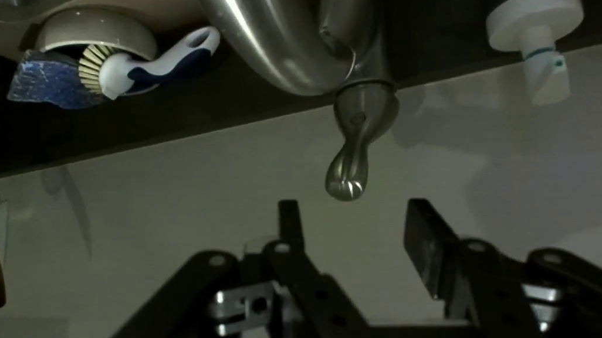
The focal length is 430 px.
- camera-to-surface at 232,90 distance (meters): 0.50
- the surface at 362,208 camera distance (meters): 0.44
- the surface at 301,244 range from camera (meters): 0.13
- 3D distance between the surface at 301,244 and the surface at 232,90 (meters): 0.39
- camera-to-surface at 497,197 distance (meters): 0.39
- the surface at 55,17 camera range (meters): 0.43
